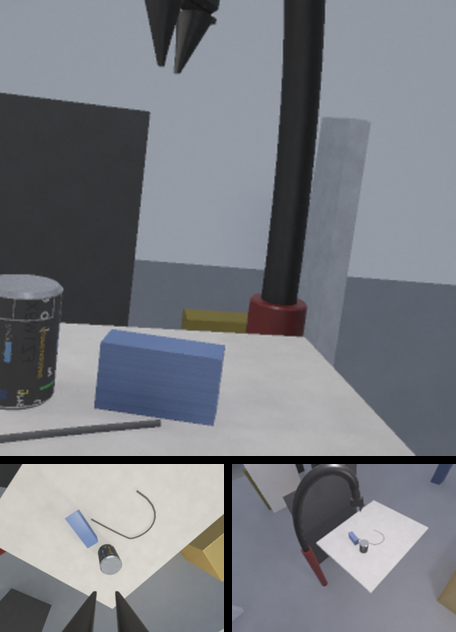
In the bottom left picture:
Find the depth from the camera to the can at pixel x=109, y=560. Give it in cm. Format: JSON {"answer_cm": 33.1}
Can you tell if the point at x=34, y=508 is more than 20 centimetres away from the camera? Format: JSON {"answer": true}
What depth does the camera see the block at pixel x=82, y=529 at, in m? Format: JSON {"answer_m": 0.321}
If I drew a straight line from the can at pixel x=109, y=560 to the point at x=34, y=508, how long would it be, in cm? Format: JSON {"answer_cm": 28.9}
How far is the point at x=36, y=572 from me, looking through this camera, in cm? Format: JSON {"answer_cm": 129.9}
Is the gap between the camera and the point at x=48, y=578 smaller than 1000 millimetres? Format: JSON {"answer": false}
